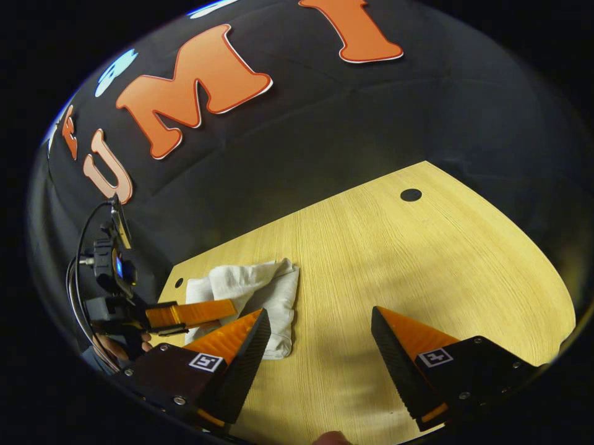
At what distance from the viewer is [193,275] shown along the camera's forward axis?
0.623 meters

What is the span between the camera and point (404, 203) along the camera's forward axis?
388 mm

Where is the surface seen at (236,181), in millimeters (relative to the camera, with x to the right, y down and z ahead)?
(-158, -119, 483)

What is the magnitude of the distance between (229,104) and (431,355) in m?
0.493

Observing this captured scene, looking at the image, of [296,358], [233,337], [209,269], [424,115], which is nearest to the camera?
[233,337]

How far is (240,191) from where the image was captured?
51.2 centimetres

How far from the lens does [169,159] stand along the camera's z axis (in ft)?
1.352

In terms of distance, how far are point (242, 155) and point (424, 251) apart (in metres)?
0.441

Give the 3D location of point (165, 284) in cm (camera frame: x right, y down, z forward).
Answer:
(-63.0, 32.2, 74.2)

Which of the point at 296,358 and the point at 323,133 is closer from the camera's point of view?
the point at 296,358

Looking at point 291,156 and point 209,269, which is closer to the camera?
point 291,156

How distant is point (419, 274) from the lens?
25.7 centimetres

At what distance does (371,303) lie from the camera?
26.7cm

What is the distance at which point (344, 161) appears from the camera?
45.5 cm

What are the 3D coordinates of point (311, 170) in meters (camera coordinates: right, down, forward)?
(0.034, -0.145, 0.475)

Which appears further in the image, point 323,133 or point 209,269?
point 209,269

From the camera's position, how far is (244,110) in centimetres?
34.6

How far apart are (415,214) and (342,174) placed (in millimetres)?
221

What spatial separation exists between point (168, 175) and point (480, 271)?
2.347 ft

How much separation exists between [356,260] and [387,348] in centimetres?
26.7

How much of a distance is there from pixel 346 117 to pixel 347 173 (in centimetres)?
16.7

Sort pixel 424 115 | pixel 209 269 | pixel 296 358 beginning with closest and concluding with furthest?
1. pixel 296 358
2. pixel 424 115
3. pixel 209 269

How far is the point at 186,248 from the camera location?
68.5 centimetres
